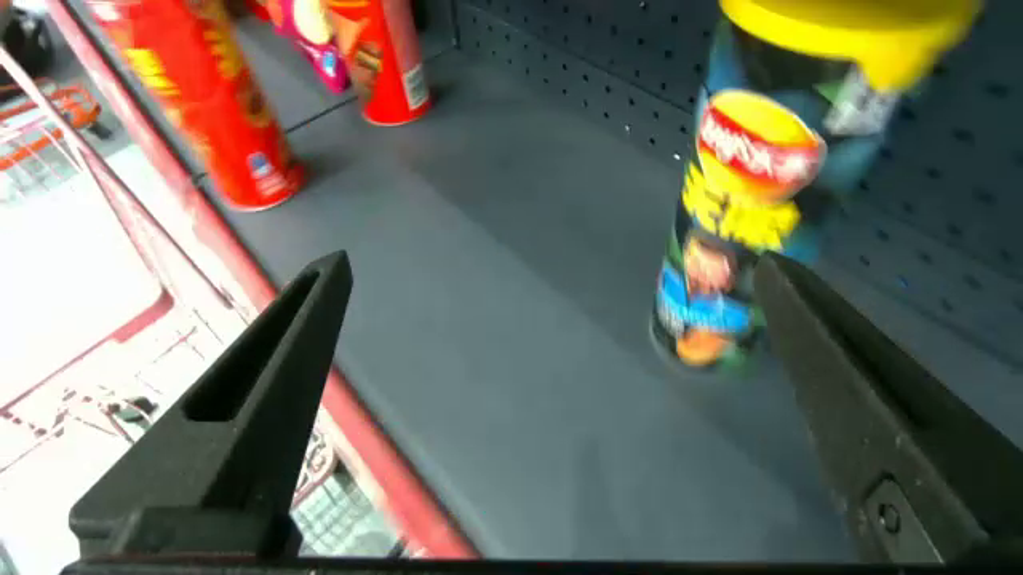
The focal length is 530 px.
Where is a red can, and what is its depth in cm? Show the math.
Pixel: (378, 42)
Opposite edges: (348, 65), (418, 50)
Size in the image = √((418 - 348)² + (65 - 50)²) = 72 px
Real size ≈ 5.9 cm
Distance from the camera = focal length × real size / size in the image = 530 × 5.9 / 72 = 43.4 cm
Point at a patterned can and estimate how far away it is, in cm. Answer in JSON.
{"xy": [811, 72], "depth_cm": 16.3}
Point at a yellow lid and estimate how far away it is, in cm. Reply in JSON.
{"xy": [892, 34], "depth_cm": 14.8}
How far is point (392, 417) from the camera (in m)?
0.311
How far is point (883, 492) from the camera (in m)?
0.082
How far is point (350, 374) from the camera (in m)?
0.331
